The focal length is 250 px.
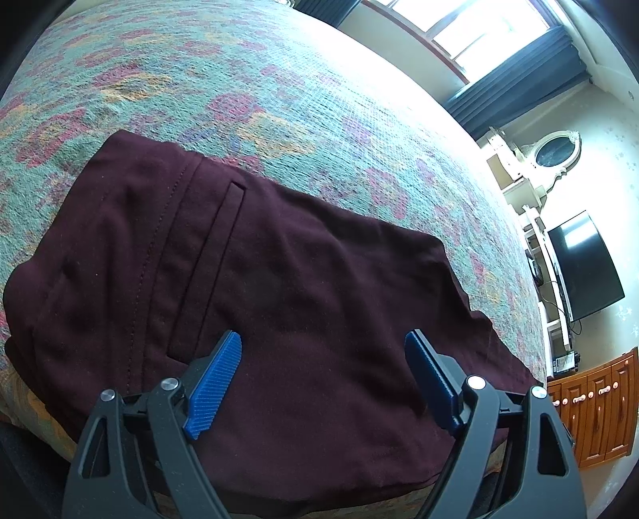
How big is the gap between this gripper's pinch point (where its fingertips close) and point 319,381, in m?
0.029

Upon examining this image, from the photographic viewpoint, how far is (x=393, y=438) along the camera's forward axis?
13.9 cm

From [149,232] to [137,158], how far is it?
5.7cm

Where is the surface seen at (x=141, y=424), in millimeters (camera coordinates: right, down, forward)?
(-54, 46, 47)

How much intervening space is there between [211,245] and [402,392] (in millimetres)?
158

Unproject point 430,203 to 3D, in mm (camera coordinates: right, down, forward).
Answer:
(154, -95, 316)

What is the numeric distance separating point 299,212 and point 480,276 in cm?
31.7

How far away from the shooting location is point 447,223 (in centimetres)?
32.4

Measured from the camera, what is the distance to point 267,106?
8.37 inches

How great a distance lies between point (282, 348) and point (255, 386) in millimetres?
26

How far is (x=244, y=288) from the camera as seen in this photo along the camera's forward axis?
4.87 inches

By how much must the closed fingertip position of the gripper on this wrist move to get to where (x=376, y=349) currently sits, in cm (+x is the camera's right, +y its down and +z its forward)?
(3.7, 1.8, 2.5)

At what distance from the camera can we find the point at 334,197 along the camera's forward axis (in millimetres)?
204

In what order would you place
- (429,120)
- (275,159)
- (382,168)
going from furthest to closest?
(429,120) → (382,168) → (275,159)

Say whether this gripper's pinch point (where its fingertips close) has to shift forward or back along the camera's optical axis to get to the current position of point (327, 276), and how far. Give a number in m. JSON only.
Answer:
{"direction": "forward", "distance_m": 0.026}

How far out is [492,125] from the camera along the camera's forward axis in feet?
6.649

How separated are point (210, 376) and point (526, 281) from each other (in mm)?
872

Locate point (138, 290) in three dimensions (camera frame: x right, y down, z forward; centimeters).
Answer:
(-8.3, 0.9, 8.9)

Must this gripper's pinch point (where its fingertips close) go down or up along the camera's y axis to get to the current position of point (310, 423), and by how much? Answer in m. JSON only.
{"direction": "down", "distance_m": 0.051}

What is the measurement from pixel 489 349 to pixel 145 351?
1.134ft

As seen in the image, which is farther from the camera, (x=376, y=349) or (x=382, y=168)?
(x=382, y=168)

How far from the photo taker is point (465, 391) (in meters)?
0.061

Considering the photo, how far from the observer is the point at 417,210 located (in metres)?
0.280

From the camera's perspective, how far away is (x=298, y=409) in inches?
4.70

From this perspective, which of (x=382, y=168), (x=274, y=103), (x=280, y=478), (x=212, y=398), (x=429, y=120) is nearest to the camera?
(x=212, y=398)

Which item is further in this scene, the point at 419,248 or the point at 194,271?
the point at 419,248

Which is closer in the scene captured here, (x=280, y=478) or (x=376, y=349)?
(x=280, y=478)
